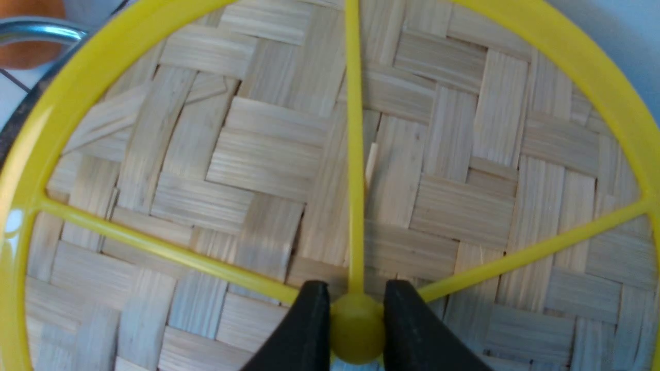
From the camera, how far is the point at <282, 32>?
5.4 in.
When you look at this picture and think about how far things are from the camera, which would you say is nearer, the point at <558, 108> or the point at <309, 323>?
The point at <309, 323>.
For this image, determine the depth of the point at <160, 318>.
4.9 in.
From this vantage point, how far off is the point at <324, 139>?
4.9 in.
what depth is the point at <614, 208> at
5.3 in.
